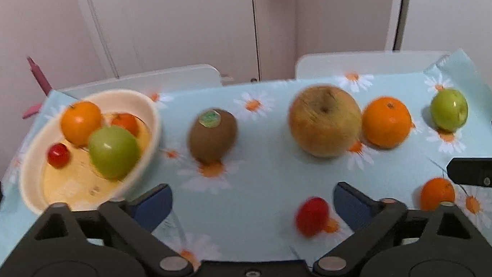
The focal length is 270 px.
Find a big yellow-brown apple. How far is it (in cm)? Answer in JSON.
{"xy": [325, 121], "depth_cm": 23.5}
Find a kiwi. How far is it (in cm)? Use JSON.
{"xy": [213, 141], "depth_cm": 26.3}
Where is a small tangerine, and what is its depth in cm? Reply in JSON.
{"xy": [437, 194], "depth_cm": 19.2}
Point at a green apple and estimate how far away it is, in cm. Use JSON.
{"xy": [449, 110], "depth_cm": 25.6}
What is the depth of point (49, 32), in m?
0.803
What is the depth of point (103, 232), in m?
0.083
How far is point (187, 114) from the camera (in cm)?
33.5
